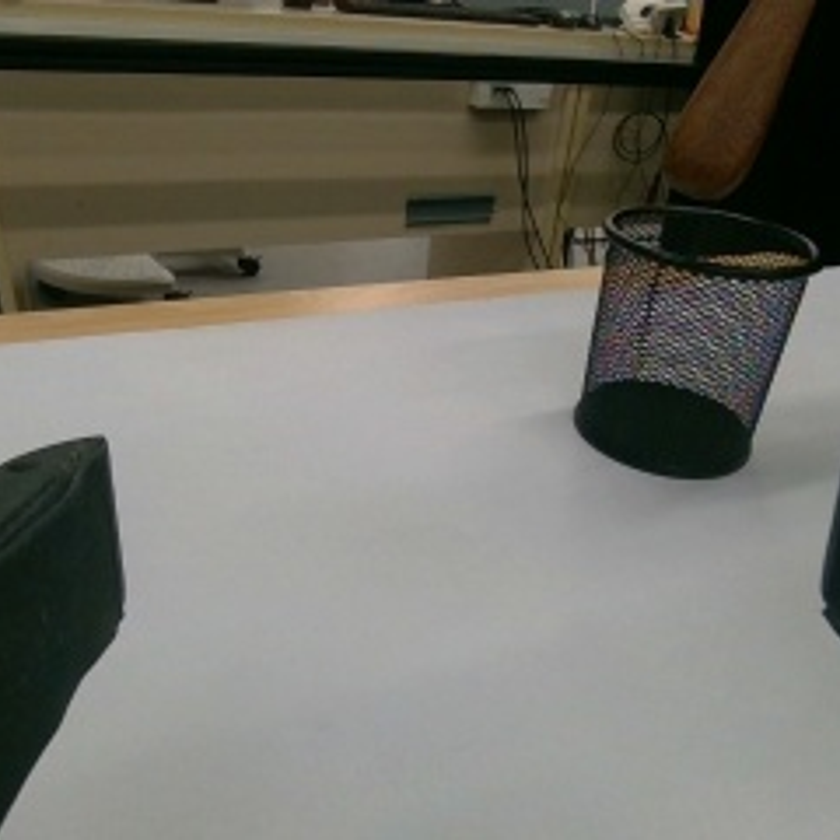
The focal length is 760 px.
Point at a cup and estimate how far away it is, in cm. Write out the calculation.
Location: (712, 271)
Edges: (593, 326), (779, 357)
Span in pixels = √((779 - 593)² + (357 - 326)²) = 189 px
Actual span ≈ 7.7 cm
Distance = focal length · actual span / span in pixels = 760 · 7.7 / 189 = 31.0 cm
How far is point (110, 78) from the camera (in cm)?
125.5
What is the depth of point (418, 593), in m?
0.260
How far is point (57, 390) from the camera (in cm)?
36.4
